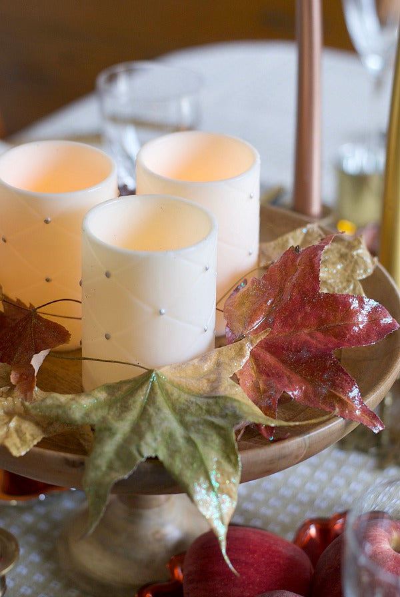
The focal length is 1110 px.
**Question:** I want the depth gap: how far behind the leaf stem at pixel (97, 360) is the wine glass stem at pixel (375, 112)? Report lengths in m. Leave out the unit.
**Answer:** 0.438

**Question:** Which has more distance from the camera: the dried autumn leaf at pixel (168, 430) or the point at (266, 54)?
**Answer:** point at (266, 54)

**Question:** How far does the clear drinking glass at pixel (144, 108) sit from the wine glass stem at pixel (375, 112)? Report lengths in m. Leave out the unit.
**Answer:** 0.227

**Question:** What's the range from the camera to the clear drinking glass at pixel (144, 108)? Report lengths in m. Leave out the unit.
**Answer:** 0.920

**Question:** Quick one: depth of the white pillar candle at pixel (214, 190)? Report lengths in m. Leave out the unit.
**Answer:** 0.613

